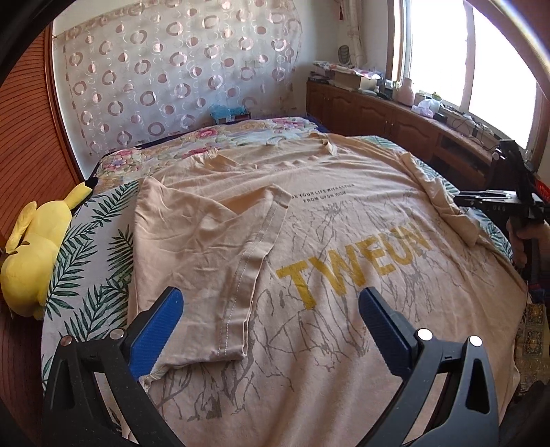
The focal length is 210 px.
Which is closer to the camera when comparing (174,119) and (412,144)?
(412,144)

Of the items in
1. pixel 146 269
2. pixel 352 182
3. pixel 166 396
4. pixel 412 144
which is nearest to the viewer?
pixel 166 396

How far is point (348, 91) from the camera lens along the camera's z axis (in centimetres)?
136.4

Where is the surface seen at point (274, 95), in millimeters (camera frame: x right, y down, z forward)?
(45, -1300, 1739)

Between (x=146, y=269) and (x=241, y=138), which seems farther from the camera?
(x=241, y=138)

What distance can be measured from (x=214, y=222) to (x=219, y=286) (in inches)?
2.75

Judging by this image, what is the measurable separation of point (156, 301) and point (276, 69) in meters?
2.133

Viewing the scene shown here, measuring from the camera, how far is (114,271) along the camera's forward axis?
0.171 metres

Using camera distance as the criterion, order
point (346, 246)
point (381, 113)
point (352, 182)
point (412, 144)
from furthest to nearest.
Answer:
point (381, 113), point (412, 144), point (352, 182), point (346, 246)

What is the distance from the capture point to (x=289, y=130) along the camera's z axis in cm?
116.8

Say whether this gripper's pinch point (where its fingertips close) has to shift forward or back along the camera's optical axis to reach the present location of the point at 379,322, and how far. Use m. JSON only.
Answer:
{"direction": "back", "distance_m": 0.052}

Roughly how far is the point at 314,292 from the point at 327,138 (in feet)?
1.042

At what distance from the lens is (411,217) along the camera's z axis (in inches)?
8.68

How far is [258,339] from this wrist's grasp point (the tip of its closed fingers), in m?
0.040

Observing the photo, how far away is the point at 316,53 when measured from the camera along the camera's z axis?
1.552m

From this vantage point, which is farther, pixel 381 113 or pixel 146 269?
pixel 381 113

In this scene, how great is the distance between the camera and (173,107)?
1.490 m

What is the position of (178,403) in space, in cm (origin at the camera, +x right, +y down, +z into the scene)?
(-6.0, 11.3, 9.5)

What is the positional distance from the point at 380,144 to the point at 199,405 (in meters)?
0.503

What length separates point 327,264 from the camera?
176mm

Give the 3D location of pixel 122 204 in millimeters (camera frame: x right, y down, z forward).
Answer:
(-209, -38, 248)

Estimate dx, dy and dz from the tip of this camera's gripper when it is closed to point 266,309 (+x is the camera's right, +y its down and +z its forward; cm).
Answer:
(-0.2, 2.3, 1.9)

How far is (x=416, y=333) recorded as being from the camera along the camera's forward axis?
0.060m

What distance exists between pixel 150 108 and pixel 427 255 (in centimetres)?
201.7

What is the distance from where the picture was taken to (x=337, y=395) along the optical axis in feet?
0.332

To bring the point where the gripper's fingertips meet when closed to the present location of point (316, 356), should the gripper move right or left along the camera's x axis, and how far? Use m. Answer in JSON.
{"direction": "right", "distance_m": 0.032}

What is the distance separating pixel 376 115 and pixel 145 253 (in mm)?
1627
